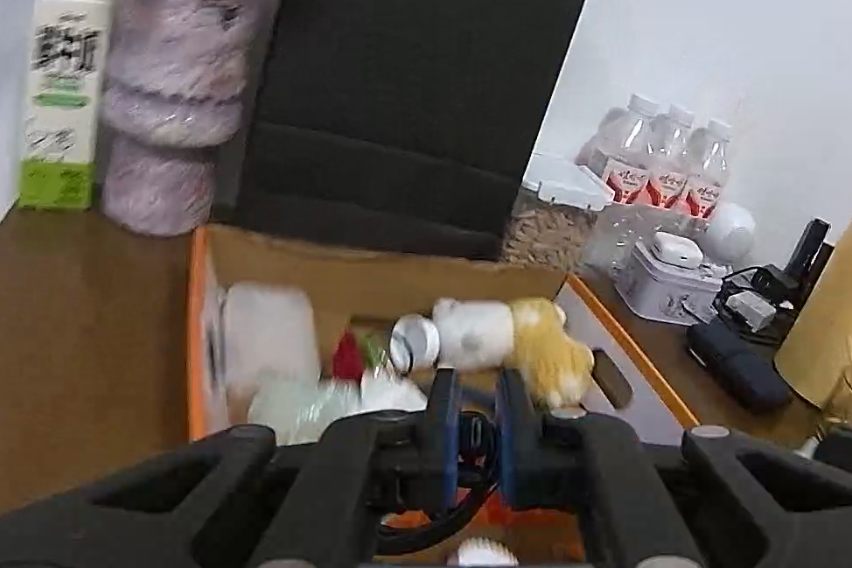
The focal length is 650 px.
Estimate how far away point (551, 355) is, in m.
0.497
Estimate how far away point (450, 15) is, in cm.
53.8
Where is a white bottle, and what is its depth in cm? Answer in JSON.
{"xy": [460, 331], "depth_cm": 49.9}
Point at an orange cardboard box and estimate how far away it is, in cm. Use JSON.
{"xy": [202, 340], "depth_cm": 34.7}
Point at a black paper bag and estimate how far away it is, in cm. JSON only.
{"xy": [416, 94], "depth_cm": 56.0}
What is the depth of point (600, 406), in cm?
50.2
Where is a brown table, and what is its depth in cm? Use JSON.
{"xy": [49, 322], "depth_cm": 39.1}
